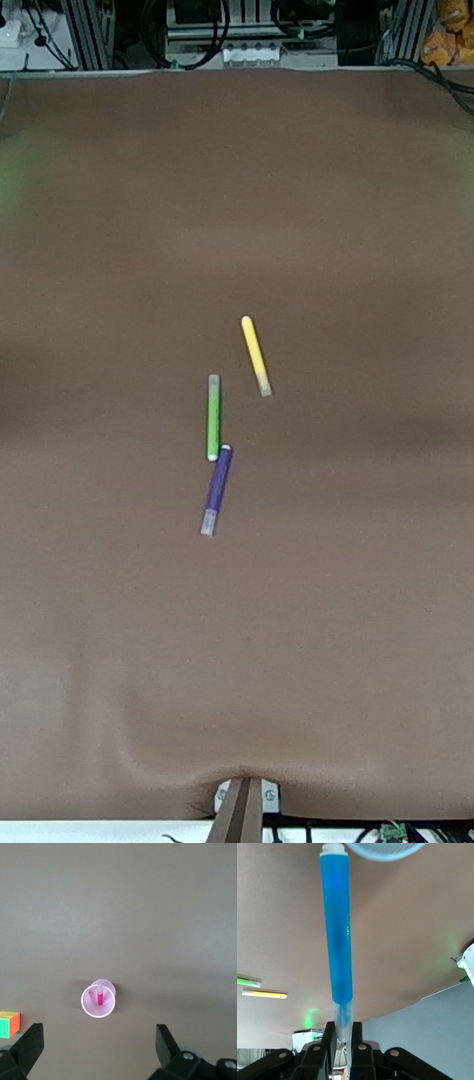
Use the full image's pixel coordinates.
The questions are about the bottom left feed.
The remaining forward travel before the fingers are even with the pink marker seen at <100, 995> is 37 centimeters.
